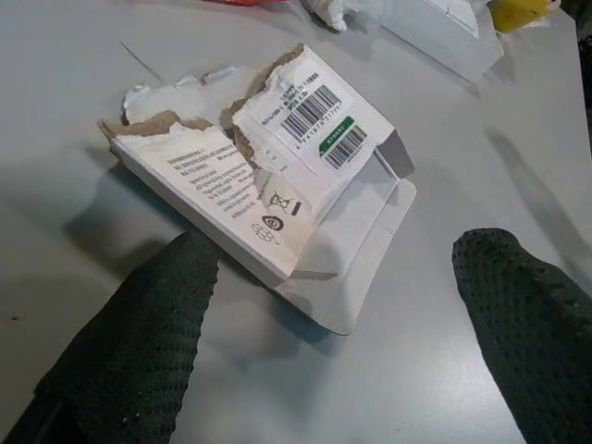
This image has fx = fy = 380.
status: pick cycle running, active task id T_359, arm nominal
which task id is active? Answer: The active task id is T_359.
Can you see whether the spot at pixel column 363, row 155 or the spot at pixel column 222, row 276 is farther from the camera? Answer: spot at pixel column 363, row 155
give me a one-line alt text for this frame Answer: Two dark textured gripper fingers reach toward a ripped white carton with printed labels on a pale surface.
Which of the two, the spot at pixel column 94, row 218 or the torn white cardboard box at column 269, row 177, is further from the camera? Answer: torn white cardboard box at column 269, row 177
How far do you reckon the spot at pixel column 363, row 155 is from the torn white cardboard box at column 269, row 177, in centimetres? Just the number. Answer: 4.7
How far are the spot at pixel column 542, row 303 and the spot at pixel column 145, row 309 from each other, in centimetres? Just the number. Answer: 6.9
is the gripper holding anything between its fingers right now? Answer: No, there's nothing gripped between the two fingers.
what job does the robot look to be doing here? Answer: It looks like it's picking up or sorting discarded packaging from a table.
